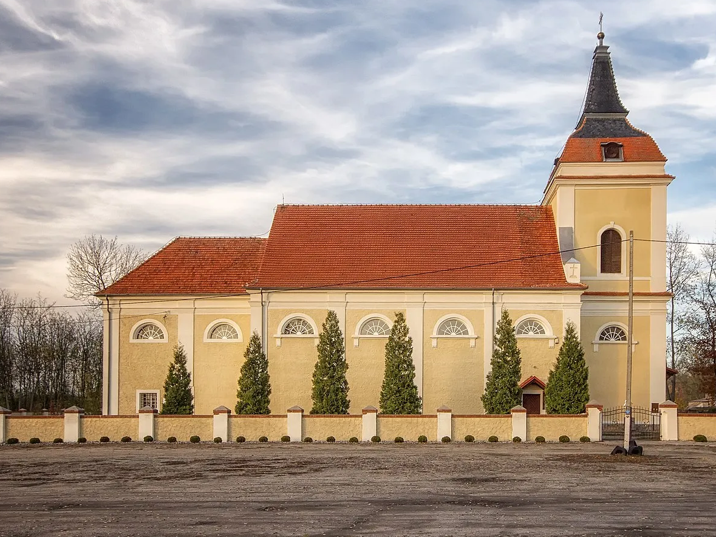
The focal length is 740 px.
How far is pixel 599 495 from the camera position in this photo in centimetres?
1342

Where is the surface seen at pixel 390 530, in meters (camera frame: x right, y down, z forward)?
(0.47, 3.66, 10.39)

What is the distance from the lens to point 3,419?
2769 centimetres

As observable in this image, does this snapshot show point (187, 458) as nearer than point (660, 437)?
Yes

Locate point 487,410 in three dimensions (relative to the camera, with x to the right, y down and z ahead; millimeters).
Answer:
(5383, 5849, 30325)

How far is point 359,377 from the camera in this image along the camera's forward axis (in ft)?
106

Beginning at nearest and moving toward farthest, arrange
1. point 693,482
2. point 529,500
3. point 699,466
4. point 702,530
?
1. point 702,530
2. point 529,500
3. point 693,482
4. point 699,466

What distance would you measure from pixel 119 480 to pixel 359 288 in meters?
17.2

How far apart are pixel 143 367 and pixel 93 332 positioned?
24160 mm

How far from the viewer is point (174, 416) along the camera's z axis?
28.0 metres

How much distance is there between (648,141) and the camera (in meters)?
33.4

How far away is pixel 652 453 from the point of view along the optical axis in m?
22.3

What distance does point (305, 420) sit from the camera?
27.6 metres

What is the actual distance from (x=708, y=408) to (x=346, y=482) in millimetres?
38998

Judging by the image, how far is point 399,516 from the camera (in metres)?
11.5

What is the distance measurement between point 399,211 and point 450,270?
16.5 feet

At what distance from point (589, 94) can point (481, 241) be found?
9210mm

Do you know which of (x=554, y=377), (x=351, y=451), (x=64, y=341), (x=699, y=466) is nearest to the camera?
(x=699, y=466)

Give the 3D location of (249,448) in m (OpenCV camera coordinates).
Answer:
(-3.55, 5.94, 24.75)

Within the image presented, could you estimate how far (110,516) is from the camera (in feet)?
38.8

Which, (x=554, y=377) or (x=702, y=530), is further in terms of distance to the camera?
(x=554, y=377)

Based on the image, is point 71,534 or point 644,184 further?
point 644,184

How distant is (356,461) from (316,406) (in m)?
10.2
